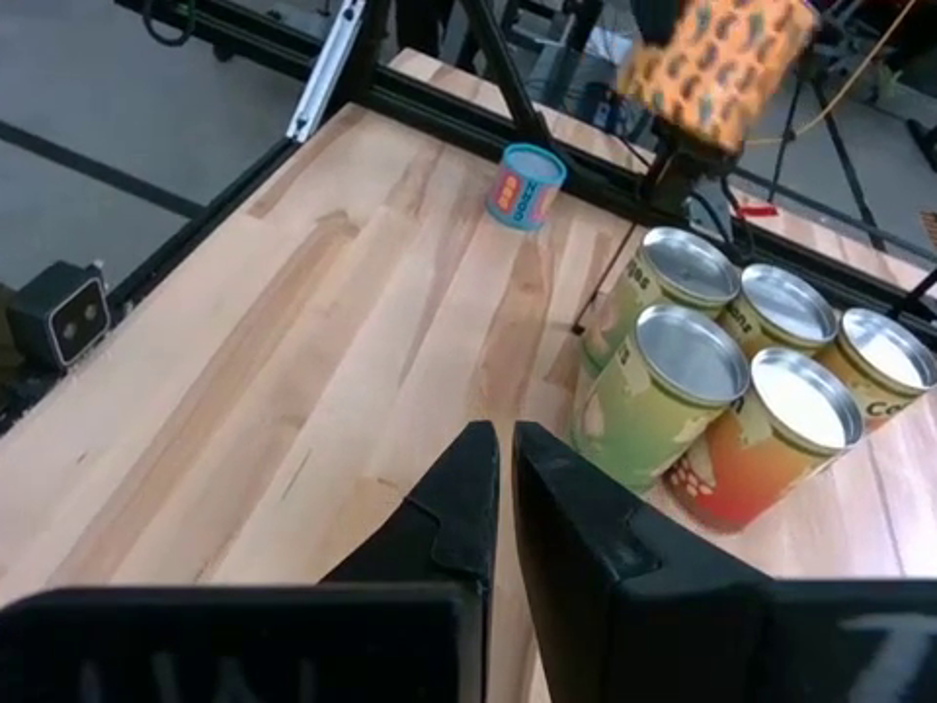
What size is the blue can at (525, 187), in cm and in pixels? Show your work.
True size ≈ 8.3 cm
Edges: (511, 227), (540, 148)
Size in pixels = √((540 - 511)² + (227 - 148)²) = 84 px
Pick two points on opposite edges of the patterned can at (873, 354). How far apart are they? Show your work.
True size ≈ 6.5 cm
Edges: (844, 314), (908, 402)
Size in pixels = √((908 - 844)² + (402 - 314)²) = 109 px
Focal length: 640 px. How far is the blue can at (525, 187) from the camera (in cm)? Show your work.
Depth = focal length · true size / size in pixels = 640 · 8.3 / 84 = 63.2 cm
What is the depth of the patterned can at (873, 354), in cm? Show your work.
Depth = focal length · true size / size in pixels = 640 · 6.5 / 109 = 38.2 cm
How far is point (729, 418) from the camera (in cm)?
34.9
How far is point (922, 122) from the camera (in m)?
3.94
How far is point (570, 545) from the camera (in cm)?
6.9
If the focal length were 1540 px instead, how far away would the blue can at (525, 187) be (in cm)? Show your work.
Depth = focal length · true size / size in pixels = 1540 · 8.3 / 84 = 152.2 cm
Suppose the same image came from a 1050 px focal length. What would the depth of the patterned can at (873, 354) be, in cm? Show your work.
Depth = focal length · true size / size in pixels = 1050 · 6.5 / 109 = 62.6 cm
